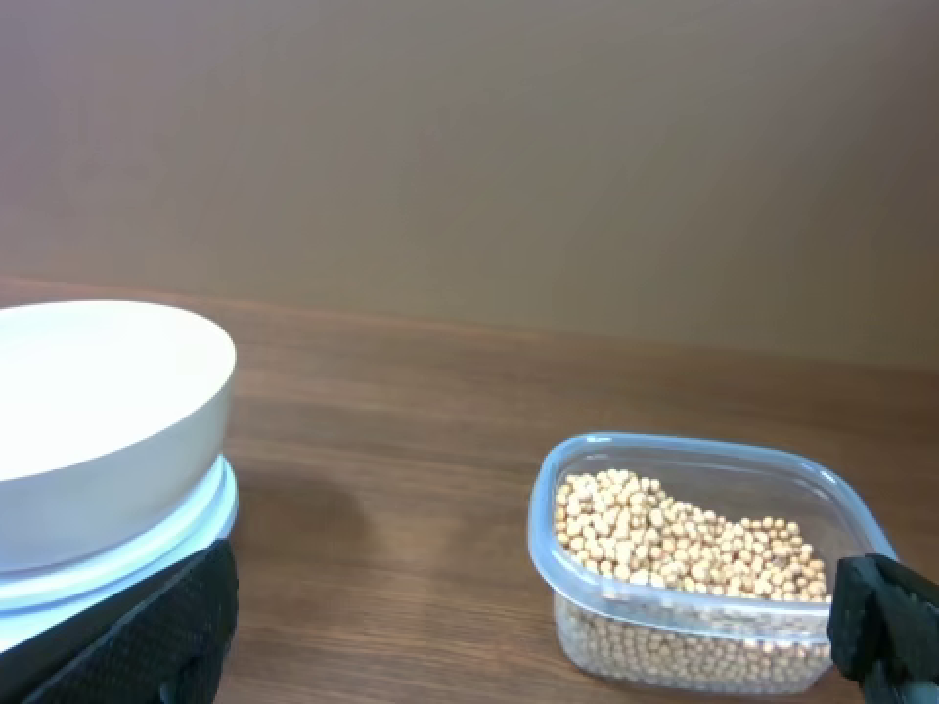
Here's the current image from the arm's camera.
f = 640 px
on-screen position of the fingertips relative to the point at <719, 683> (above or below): above
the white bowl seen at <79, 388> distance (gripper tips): 36.9 cm
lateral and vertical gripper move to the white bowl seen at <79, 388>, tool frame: 26.4 cm left and 9.5 cm down
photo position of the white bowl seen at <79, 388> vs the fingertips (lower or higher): higher
